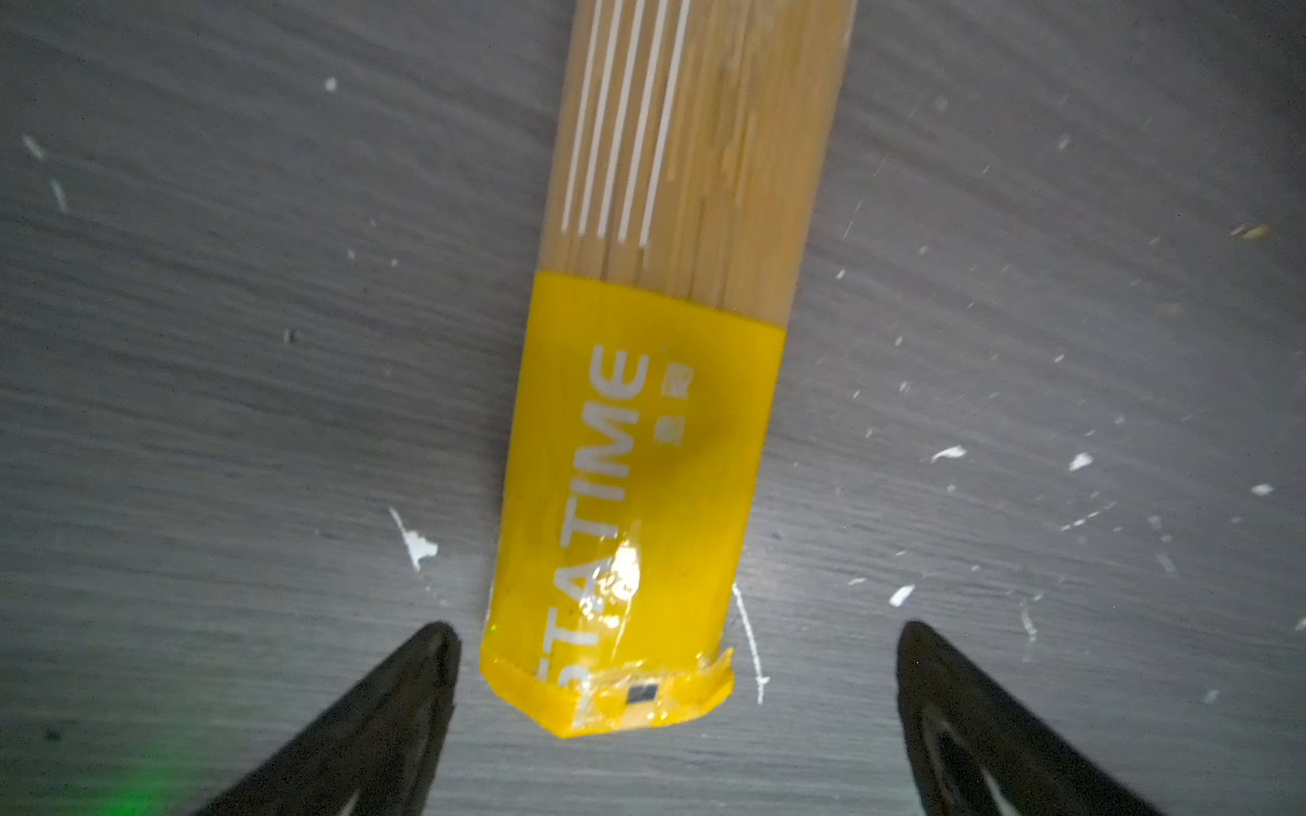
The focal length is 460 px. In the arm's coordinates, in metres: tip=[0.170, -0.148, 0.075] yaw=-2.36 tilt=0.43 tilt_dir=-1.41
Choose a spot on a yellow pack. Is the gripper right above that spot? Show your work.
Yellow pack: at (646, 386)
Spot straight below the gripper: (632, 565)
Error right in the image: about 0.004 m
Error up in the image: about 0.048 m
Image right, in the arm's axes = (cos(yaw), sin(yaw)) = (cos(-2.36), sin(-2.36)) = (-0.710, -0.704)
Image up, in the arm's axes = (-sin(yaw), cos(yaw)) = (0.704, -0.710)
Move = error right * image right + error up * image up = 0.004 * (-0.710, -0.704) + 0.048 * (0.704, -0.710) = (0.031, -0.037) m
Goal = tip + move = (0.170, -0.148) + (0.031, -0.037) = (0.201, -0.185) m
Length of the move = sqrt(0.031^2 + (-0.037)^2) = 0.048 m
Lined up (within 0.02 m)? 0.048 >= 0.02, so no
